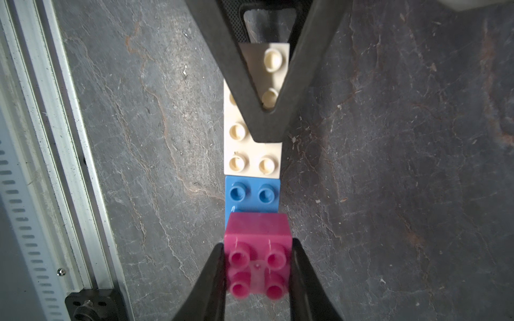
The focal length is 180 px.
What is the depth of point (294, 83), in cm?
7.3
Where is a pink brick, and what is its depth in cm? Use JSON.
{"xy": [257, 233], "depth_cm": 7.9}
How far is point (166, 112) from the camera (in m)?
0.176
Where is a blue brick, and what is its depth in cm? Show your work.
Position in the image: (252, 194)
Edge pixels: (225, 201), (278, 201)
Size in the image = 278 − 225 = 53 px
Physical size ≈ 2.9 cm
Distance from the camera = focal length × physical size / size in the image = 180 × 2.9 / 53 = 9.8 cm
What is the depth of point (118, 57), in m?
0.169
